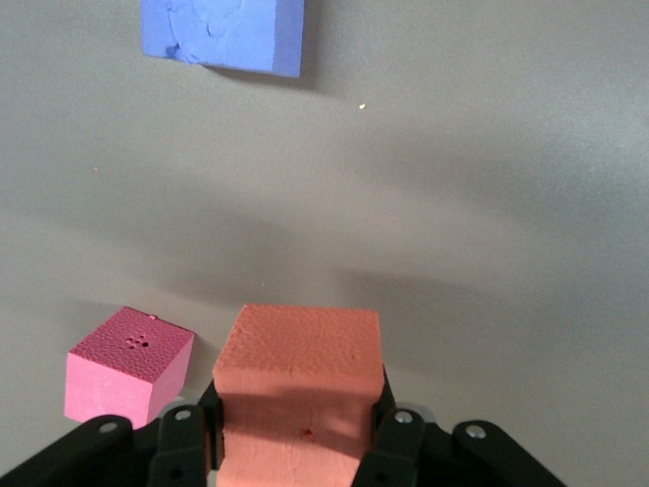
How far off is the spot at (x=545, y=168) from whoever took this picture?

22cm

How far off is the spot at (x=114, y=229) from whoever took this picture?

28cm

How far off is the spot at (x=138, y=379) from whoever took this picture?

25cm

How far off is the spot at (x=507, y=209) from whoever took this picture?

24cm

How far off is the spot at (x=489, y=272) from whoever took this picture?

25cm

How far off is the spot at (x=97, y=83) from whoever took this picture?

24cm

